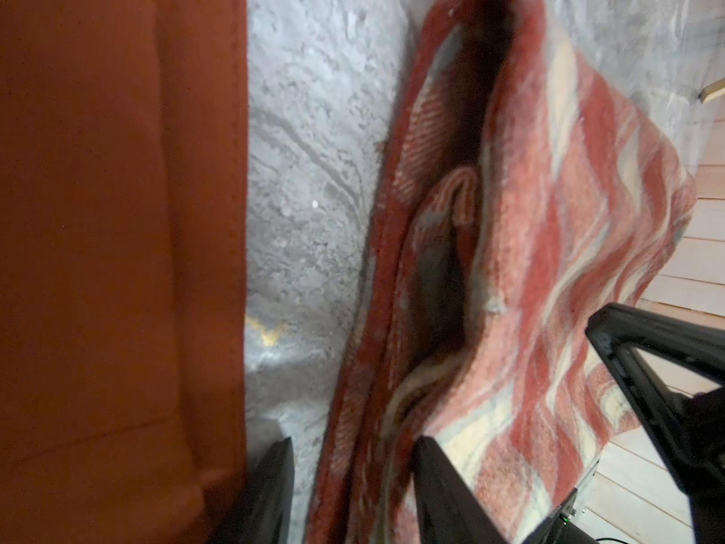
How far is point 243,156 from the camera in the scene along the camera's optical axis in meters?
0.066

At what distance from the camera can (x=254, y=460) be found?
88 mm

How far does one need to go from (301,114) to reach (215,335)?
5.4 centimetres

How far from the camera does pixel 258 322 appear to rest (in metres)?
0.079

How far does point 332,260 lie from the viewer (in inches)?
3.54

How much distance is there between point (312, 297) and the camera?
0.289 feet

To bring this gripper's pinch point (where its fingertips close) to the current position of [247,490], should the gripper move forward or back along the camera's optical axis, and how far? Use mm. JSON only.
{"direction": "back", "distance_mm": 23}

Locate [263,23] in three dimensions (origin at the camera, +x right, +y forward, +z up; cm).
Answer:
(-2.1, 6.5, 4.9)

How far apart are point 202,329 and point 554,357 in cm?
19.1

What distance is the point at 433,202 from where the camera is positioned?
0.309 feet

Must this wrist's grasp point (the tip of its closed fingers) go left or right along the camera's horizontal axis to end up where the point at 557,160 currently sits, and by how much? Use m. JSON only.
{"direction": "right", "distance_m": 0.064}

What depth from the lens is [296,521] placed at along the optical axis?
105mm

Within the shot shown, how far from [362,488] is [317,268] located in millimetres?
76

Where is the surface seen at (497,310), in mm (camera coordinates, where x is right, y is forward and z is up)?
(39, 90, -11)

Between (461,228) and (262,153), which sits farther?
(461,228)

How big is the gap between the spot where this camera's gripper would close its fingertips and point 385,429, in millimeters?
12

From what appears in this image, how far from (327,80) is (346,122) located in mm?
10

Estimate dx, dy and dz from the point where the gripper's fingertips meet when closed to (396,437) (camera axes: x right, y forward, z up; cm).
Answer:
(1.3, 0.3, 0.2)

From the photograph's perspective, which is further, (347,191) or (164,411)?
(347,191)

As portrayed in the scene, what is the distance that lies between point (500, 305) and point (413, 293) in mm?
26

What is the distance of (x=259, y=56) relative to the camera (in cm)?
6.6

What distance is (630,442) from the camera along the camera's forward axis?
1.955ft

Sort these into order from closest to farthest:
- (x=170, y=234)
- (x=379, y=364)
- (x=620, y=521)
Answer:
(x=170, y=234)
(x=379, y=364)
(x=620, y=521)

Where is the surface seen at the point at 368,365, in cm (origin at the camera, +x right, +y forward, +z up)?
(0.2, 10.5, -3.0)

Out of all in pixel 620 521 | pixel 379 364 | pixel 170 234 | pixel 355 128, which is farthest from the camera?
pixel 620 521

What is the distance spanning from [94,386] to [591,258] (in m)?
0.189

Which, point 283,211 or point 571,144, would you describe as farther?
point 571,144
